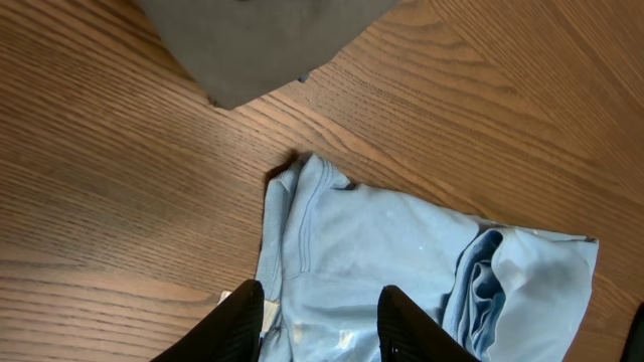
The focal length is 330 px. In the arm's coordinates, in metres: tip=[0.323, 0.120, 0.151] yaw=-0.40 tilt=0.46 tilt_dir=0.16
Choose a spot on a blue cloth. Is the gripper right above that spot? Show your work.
Blue cloth: pixel (497, 278)
Where the gripper would land: (237, 181)
Offset right in the picture: about 0.265 m
Offset up in the picture: about -0.121 m
Picture right, in the arm's axes = (cos(yaw), sin(yaw)) = (cos(-0.40), sin(-0.40)) = (0.921, -0.389)
Picture up, in the arm's axes = (-sin(yaw), cos(yaw)) = (0.389, 0.921)
Move = offset right * picture right + offset up * picture up = 0.265 * (0.921, -0.389) + (-0.121) * (0.389, 0.921) = (0.197, -0.215) m
New position = tip + move = (0.323, 0.120) + (0.197, -0.215) = (0.520, -0.095) m
Length of the move = sqrt(0.197^2 + (-0.215)^2) = 0.292 m
Lined up (within 0.02 m)? 0.292 >= 0.02, so no
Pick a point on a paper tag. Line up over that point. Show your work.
Paper tag: pixel (272, 306)
Where the gripper would land: (237, 181)
Offset right in the picture: about 0.023 m
Offset up in the picture: about -0.109 m
Picture right, in the arm's axes = (cos(yaw), sin(yaw)) = (cos(-0.40), sin(-0.40)) = (0.921, -0.389)
Picture up, in the arm's axes = (-sin(yaw), cos(yaw)) = (0.389, 0.921)
Move = offset right * picture right + offset up * picture up = 0.023 * (0.921, -0.389) + (-0.109) * (0.389, 0.921) = (-0.021, -0.109) m
New position = tip + move = (0.323, 0.120) + (-0.021, -0.109) = (0.302, 0.011) m
Length of the move = sqrt((-0.021)^2 + (-0.109)^2) = 0.111 m
Lined up before the move (within 0.02 m)? 0.111 >= 0.02, so no
